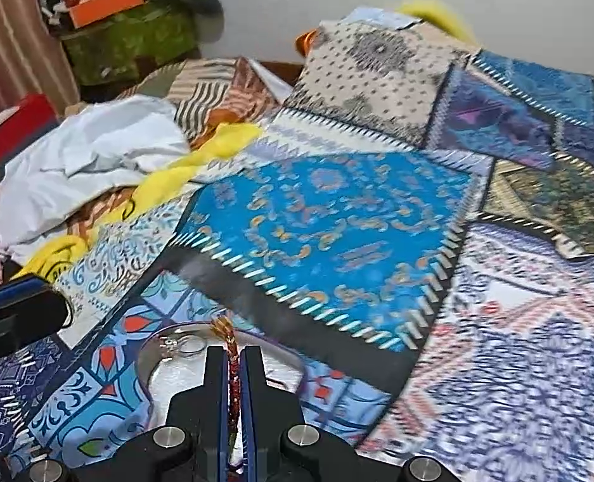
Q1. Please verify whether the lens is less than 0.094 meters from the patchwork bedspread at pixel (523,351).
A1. nope

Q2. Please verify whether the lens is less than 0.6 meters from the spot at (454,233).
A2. yep

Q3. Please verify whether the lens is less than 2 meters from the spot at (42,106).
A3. yep

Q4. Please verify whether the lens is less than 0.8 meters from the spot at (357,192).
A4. yep

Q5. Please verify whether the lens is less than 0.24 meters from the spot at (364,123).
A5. nope

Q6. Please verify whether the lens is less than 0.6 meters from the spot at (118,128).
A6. nope

